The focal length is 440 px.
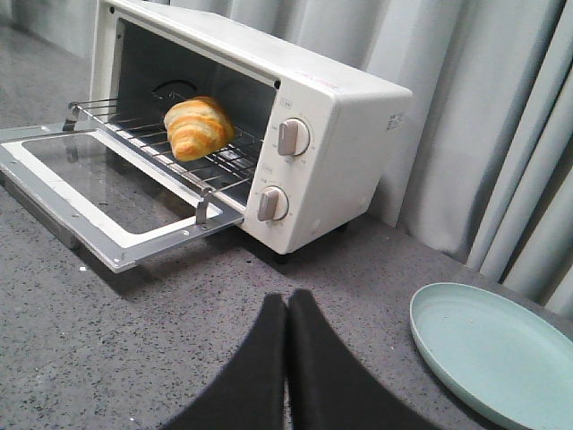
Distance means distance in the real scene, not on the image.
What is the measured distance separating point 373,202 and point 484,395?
349 millimetres

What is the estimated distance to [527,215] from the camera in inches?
23.52

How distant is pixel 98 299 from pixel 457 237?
20.08 inches

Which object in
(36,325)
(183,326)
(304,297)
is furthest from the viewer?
(183,326)

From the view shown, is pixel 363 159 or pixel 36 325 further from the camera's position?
pixel 363 159

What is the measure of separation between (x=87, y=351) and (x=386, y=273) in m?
0.352

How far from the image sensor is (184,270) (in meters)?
0.442

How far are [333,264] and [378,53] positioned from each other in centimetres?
32.9

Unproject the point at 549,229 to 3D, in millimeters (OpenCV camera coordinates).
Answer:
(344, 32, 587)

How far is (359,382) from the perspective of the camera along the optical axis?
7.2 centimetres

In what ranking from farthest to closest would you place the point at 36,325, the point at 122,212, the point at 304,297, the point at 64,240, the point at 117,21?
1. the point at 117,21
2. the point at 122,212
3. the point at 64,240
4. the point at 36,325
5. the point at 304,297

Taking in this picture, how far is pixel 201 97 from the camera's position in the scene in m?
0.535

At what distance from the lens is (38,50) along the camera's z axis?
980mm

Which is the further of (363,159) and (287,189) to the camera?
(363,159)

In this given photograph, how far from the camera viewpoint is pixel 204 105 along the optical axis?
1.693 feet

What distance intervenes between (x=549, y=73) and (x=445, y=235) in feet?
0.856

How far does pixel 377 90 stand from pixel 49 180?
14.02 inches

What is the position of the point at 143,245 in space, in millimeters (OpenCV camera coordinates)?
(-135, 36, 404)

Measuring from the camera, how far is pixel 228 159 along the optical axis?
2.044 ft

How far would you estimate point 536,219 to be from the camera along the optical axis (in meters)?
0.611

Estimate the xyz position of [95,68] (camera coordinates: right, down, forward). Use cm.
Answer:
(-25.7, -18.1, 58.4)

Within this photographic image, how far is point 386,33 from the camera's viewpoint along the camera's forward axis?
635 mm

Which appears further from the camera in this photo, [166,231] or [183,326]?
[166,231]
